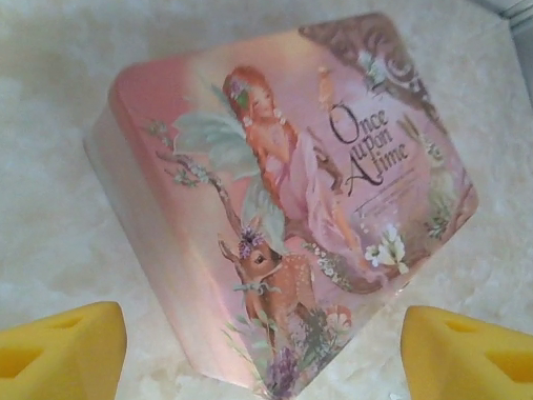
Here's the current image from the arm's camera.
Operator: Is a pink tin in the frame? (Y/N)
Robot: Y
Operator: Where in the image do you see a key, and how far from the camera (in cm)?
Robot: I don't see any key in this image.
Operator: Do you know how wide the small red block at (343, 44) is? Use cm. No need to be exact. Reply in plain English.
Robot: I don't see the small red block anywhere in the frame.
